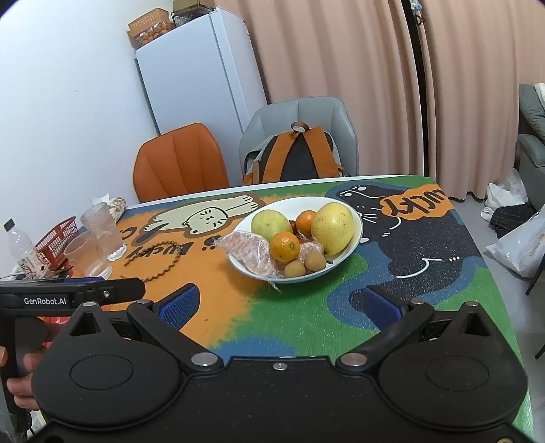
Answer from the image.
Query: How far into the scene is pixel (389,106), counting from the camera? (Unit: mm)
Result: 1358 millimeters.
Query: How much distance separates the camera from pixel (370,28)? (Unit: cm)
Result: 109 centimeters.
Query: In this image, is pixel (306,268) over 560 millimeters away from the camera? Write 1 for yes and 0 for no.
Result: 0
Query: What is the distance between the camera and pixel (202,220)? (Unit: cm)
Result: 57 centimeters.
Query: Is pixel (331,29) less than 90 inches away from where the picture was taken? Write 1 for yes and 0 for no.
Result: 1
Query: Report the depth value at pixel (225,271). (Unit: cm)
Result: 40 centimeters.
